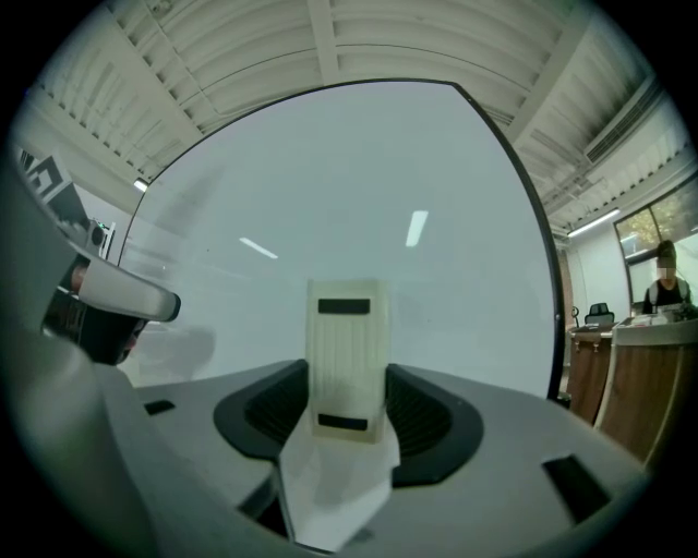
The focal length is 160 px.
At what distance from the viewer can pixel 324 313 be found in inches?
3.83

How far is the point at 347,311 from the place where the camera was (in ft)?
0.316

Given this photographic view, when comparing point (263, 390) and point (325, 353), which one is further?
point (325, 353)

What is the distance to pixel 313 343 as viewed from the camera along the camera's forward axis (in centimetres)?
9.6

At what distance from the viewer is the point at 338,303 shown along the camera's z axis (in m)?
0.097

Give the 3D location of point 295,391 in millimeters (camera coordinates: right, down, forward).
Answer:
(-30, 67, 81)

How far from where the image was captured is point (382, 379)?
87 mm

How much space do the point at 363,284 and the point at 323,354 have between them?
0.161 ft

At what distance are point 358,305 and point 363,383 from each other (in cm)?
4.7

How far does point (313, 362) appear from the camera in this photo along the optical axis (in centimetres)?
9.4

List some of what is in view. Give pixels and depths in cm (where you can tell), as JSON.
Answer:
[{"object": "eraser", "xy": [347, 360], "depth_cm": 9.1}, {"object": "whiteboard", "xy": [360, 196]}]

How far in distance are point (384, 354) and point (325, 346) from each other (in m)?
0.035

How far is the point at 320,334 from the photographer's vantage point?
0.096m

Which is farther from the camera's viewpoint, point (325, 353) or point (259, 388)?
point (325, 353)

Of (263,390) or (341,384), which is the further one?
(341,384)

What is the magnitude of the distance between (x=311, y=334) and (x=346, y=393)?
4.4cm

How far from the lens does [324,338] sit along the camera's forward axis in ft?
0.313

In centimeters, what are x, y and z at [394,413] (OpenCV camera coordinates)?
(2.7, 7.8, 7.5)
